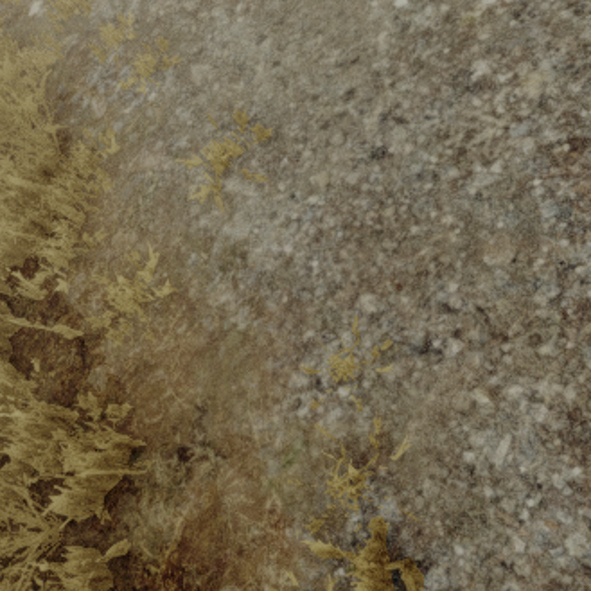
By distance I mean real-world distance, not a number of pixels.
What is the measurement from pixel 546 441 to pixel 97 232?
8.81 feet

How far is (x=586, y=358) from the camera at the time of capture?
2.02 m

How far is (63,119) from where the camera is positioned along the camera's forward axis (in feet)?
13.9

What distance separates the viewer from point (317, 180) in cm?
291

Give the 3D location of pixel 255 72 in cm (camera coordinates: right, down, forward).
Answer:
(-23, -127, 343)

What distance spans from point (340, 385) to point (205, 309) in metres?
0.88

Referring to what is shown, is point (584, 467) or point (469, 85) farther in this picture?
point (469, 85)

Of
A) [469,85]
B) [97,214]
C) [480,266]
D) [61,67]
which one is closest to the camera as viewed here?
[480,266]

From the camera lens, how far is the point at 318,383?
2.47 meters

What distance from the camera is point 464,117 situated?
2649 millimetres

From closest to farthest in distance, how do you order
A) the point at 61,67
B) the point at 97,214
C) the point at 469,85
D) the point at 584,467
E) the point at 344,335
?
the point at 584,467 → the point at 344,335 → the point at 469,85 → the point at 97,214 → the point at 61,67

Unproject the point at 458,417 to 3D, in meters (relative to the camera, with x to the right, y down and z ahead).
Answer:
(0.62, 0.47, 2.14)

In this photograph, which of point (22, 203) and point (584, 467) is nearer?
point (584, 467)

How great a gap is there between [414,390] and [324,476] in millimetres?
507

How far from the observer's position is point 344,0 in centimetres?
331

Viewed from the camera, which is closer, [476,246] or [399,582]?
[399,582]

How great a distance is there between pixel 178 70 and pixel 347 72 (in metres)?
1.26

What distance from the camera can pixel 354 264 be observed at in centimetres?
262

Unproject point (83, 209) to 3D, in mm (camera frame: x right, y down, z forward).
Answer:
(-1355, -537, 3721)

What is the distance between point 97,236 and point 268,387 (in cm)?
159

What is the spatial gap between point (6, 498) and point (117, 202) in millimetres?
1801

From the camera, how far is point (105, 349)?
316 cm

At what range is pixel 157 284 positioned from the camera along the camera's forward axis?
10.4 ft
